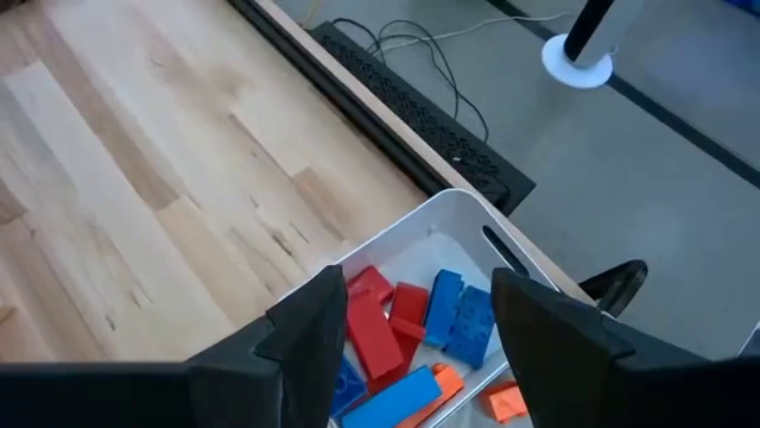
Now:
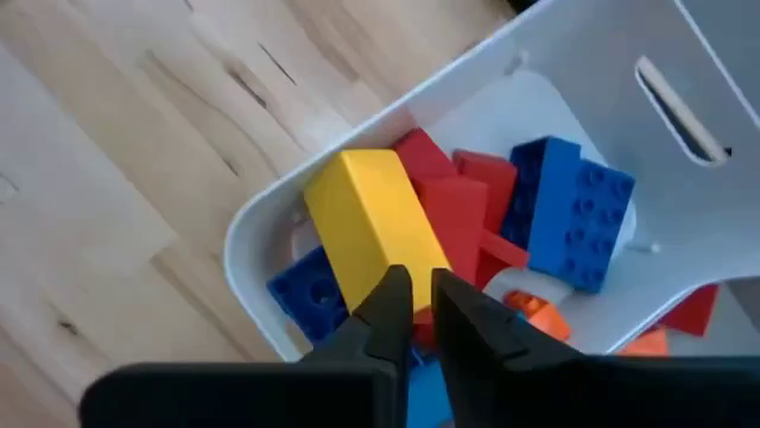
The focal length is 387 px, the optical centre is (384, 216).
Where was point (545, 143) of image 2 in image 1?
[439, 273]
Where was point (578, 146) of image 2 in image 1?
[460, 275]
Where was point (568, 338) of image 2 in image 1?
[463, 388]
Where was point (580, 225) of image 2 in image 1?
[465, 322]
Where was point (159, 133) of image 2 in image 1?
[231, 270]
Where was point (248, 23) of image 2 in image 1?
[286, 211]
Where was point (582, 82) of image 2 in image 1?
[466, 239]
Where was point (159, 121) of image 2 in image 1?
[232, 264]
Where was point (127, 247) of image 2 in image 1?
[204, 336]
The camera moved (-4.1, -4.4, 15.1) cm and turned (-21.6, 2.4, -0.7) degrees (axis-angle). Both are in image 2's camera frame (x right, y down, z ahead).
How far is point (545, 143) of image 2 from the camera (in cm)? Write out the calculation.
Same point in image 1: (439, 273)
Lens distortion: small
With the camera's turn undone = (439, 273) rotated by (21.6, -2.4, 0.7) degrees = (423, 126)
Shift in x = 423 - 545 = -122 px
Pixels from centre = 423 - 384 = 39 px
Depth = (focal length × move right - pixels from centre × move ahead) / shift = (387 × (-4.1) - 39 × 15.1) / (-122) = (-1586.7 - 588.9) / (-122) = -2175.6 / (-122) = 17.8 cm
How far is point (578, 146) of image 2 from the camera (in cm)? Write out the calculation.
Same point in image 1: (460, 275)
Lens distortion: small
With the camera's turn undone = (460, 275) rotated by (21.6, -2.4, 0.7) degrees = (444, 128)
Shift in x = 444 - 578 = -134 px
Pixels from centre = 444 - 384 = 60 px
Depth = (focal length × move right - pixels from centre × move ahead) / shift = (387 × (-4.1) - 60 × 15.1) / (-134) = (-1586.7 - 906) / (-134) = -2492.7 / (-134) = 18.6 cm
